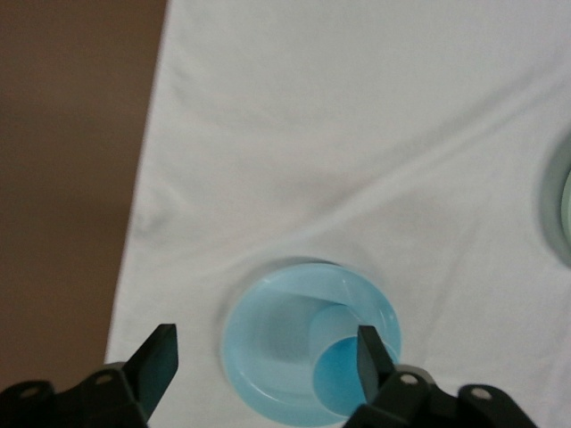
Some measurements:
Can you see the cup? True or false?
True
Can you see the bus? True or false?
False
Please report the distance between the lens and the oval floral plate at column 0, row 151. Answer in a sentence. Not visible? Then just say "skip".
skip
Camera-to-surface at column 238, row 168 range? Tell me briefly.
Looks like 332 millimeters.
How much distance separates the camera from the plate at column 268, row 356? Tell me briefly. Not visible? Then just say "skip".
Somewhere near 364 millimeters.
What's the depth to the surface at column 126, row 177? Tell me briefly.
328 millimeters or so.
